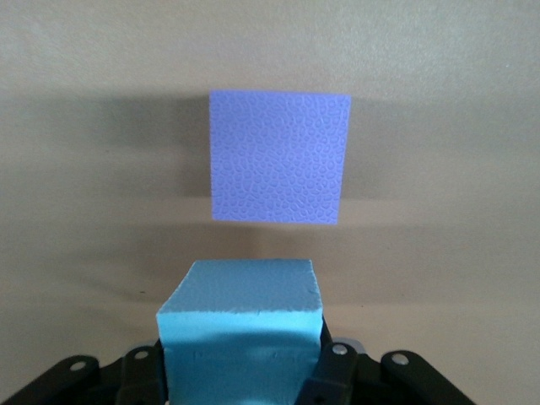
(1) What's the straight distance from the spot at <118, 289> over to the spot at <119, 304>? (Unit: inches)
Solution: Around 0.5 inches, point to point.
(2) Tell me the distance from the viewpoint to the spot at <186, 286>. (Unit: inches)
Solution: It's 5.2 inches away.
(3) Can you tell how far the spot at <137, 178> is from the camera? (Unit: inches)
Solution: 8.2 inches from the camera.
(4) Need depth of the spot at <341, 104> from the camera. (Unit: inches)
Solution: Maybe 5.3 inches.
